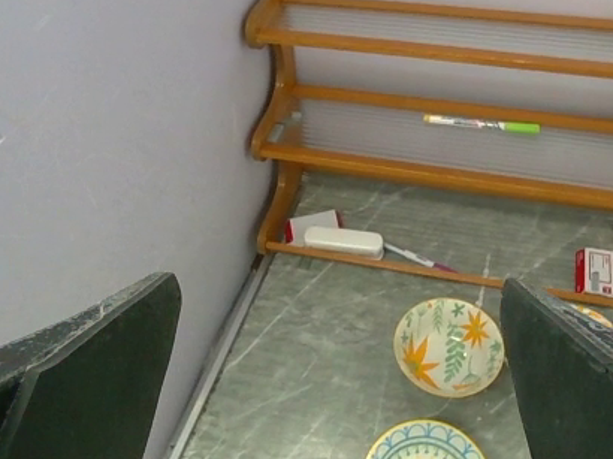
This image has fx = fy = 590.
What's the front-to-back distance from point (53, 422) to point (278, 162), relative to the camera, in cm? 74.1 cm
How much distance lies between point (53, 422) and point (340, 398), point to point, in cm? 61.1 cm
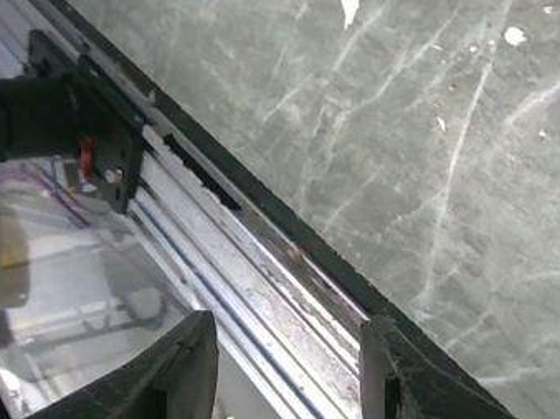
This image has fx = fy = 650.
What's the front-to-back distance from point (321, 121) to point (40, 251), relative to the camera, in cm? 38.7 cm
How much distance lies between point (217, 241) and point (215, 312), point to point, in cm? 5.0 cm
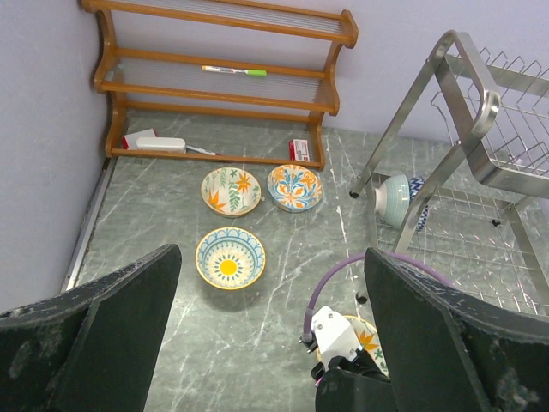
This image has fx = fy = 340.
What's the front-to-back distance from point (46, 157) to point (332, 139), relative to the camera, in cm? 41.7 cm
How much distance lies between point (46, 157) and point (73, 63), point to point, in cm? 17.8 cm
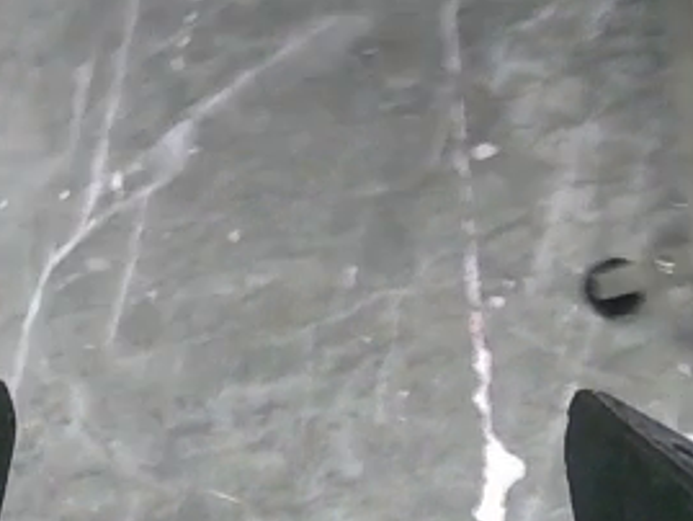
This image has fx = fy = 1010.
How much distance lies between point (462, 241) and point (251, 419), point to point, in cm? 10.8 cm
